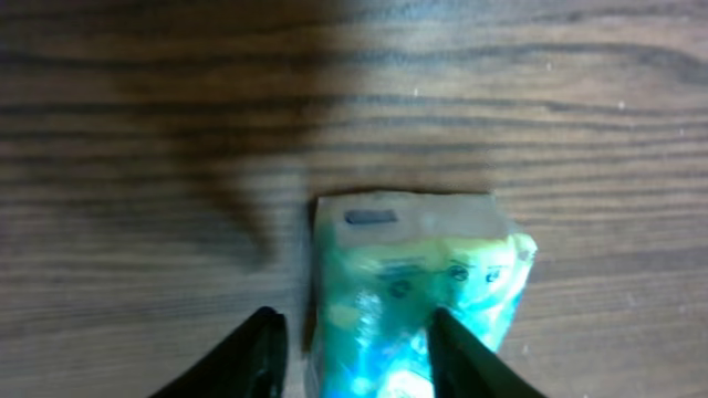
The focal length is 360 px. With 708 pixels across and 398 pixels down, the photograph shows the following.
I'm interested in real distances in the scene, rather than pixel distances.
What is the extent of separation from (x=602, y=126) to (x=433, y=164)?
0.048 meters

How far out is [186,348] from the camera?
4.69 inches

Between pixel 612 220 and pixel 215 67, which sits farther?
pixel 612 220

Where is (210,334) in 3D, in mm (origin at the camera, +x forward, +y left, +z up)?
(117, 47, -44)

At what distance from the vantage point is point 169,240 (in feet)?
0.319

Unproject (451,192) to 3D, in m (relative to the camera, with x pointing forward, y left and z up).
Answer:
(0.101, -0.027, 0.002)

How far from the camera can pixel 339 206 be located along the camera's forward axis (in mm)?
93

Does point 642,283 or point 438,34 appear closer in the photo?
point 438,34

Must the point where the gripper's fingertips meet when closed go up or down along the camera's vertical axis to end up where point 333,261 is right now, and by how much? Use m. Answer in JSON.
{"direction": "up", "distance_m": 0.020}

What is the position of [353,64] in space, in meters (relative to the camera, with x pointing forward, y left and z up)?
(0.081, 0.000, 0.030)

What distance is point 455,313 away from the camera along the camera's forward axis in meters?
0.086

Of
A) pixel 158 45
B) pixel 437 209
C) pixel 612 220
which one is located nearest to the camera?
pixel 158 45

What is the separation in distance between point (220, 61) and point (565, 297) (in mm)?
136

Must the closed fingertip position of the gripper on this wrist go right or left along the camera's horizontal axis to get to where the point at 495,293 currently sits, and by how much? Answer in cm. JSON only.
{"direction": "right", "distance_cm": 3.5}

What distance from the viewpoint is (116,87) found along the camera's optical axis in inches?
3.01

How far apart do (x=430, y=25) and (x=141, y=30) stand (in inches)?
2.38

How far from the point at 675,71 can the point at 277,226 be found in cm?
11.2

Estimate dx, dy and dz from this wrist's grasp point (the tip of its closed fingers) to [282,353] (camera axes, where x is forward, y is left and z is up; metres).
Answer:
(0.006, 0.020, -0.010)

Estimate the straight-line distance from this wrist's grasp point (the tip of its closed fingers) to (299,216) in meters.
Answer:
0.033

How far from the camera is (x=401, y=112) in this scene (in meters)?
0.088

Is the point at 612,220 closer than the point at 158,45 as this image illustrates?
No

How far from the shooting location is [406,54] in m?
0.081

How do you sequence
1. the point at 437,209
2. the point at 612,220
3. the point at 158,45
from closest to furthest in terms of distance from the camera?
1. the point at 158,45
2. the point at 437,209
3. the point at 612,220

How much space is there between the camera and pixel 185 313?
0.365 ft

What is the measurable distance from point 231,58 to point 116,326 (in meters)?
0.091

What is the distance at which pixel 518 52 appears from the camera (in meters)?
0.084

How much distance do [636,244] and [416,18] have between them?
0.357 feet
